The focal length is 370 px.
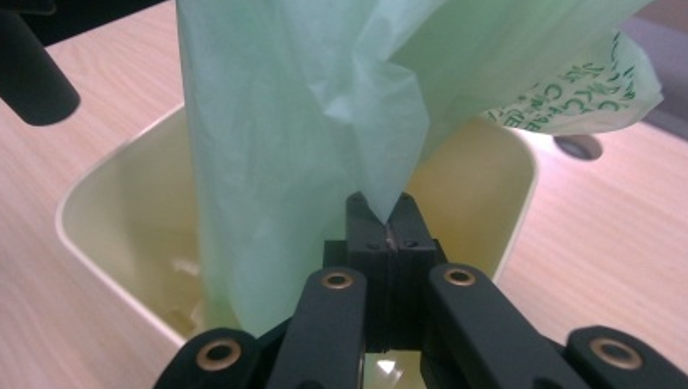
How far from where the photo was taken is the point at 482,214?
0.202 meters

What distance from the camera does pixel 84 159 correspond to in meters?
0.339

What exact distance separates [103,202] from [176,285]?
83mm

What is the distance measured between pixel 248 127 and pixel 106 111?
0.335 meters

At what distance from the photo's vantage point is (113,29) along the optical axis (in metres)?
0.471

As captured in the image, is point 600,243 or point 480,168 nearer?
point 480,168

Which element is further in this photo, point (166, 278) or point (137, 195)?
point (166, 278)

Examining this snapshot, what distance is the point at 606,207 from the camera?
1.099ft

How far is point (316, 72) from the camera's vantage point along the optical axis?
0.301ft

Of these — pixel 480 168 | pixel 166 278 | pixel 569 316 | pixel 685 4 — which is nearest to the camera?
pixel 480 168

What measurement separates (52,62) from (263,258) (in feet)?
0.392

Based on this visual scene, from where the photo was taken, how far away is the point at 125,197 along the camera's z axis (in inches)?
6.66

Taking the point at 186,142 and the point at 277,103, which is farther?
the point at 186,142

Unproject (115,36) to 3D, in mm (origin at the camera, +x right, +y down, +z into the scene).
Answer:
(-289, -200, 463)

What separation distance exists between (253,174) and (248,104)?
0.95 inches

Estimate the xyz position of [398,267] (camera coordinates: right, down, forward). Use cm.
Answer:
(1.2, 1.6, 8.0)

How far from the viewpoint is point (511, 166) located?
0.576 ft

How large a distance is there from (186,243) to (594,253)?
1.023 ft

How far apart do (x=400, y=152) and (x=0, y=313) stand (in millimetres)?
311

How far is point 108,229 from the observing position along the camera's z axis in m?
0.165

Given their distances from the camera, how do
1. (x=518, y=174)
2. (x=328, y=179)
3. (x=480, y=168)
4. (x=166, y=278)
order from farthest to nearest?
1. (x=166, y=278)
2. (x=480, y=168)
3. (x=518, y=174)
4. (x=328, y=179)

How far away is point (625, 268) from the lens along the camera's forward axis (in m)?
0.297

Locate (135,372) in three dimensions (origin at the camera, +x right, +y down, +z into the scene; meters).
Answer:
(-0.133, 0.114, 0.235)
